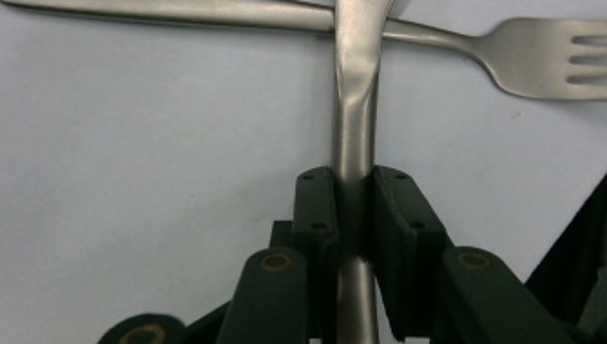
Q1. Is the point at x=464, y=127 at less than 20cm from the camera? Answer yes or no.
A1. Yes

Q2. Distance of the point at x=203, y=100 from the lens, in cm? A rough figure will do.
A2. Estimated at 11cm.

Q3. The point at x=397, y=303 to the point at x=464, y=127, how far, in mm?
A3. Just about 63mm.

